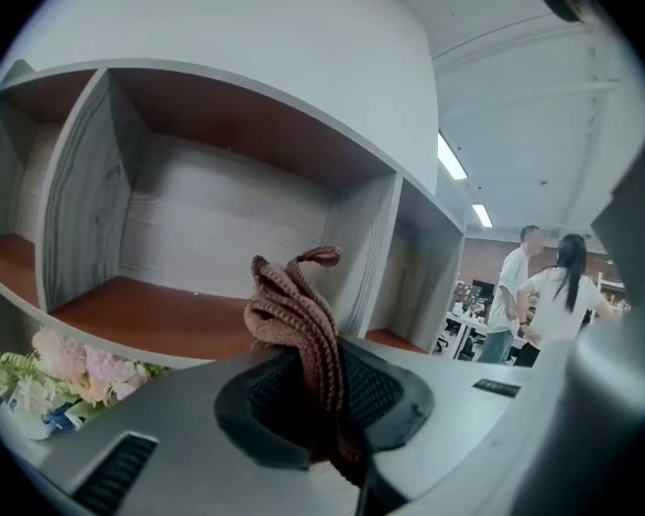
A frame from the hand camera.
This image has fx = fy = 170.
I wonder if the shelf located at (229, 219) is further away from the camera than the cloth located at (297, 316).
Yes
How far into the scene is the point at (434, 227), counting from the camera (cm)?
30.8 centimetres
What's the distance to the upright divider located at (372, 261) from the camera position (cm)?
17.5 centimetres
